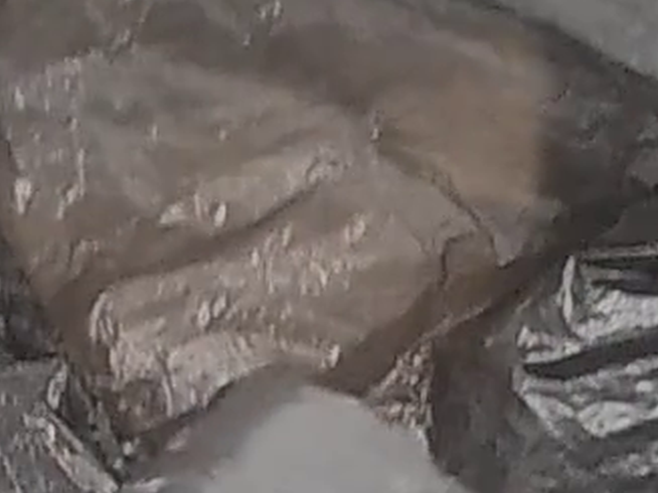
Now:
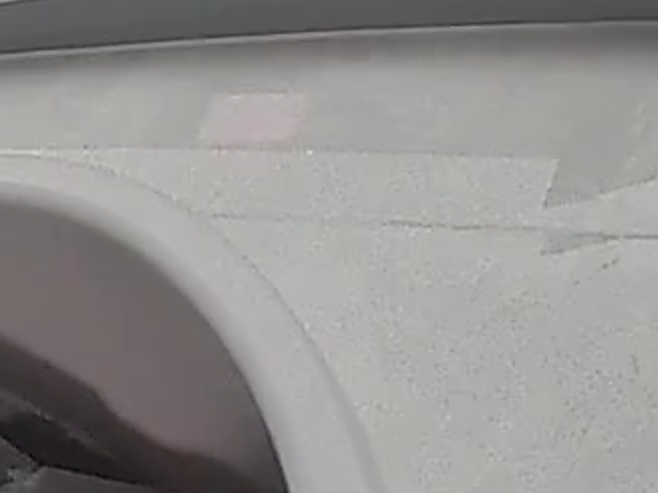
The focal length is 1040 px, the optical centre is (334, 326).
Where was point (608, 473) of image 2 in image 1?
out of view
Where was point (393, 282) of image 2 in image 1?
out of view
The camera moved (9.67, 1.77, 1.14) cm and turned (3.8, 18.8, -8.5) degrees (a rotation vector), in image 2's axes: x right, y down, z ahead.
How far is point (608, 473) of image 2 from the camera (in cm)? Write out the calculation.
Match in image 1: out of view, so can't triangulate
Depth: about 36.1 cm
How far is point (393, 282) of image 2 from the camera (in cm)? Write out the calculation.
Match in image 1: out of view, so can't triangulate
Depth: about 44.0 cm
